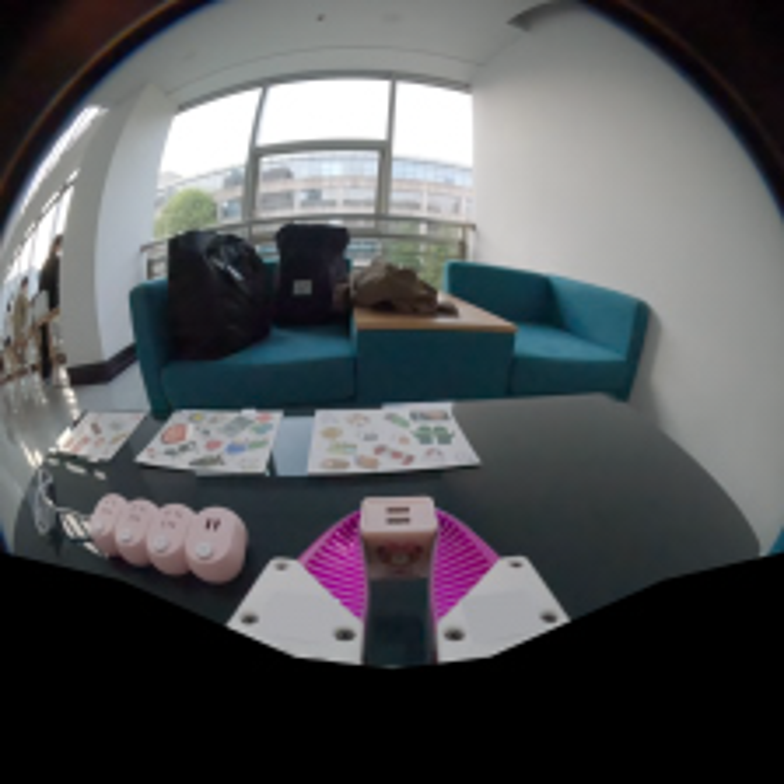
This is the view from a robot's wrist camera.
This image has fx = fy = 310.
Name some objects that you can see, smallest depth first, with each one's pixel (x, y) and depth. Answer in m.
1. sticker sheet: [204, 442]; 0.375 m
2. sticker sheet: [397, 439]; 0.415 m
3. black backpack: [218, 285]; 0.724 m
4. teal sofa: [313, 365]; 0.780 m
5. wooden side table: [463, 355]; 0.831 m
6. brown bag: [376, 285]; 0.843 m
7. black backpack: [313, 267]; 1.082 m
8. teal sofa: [572, 334]; 1.296 m

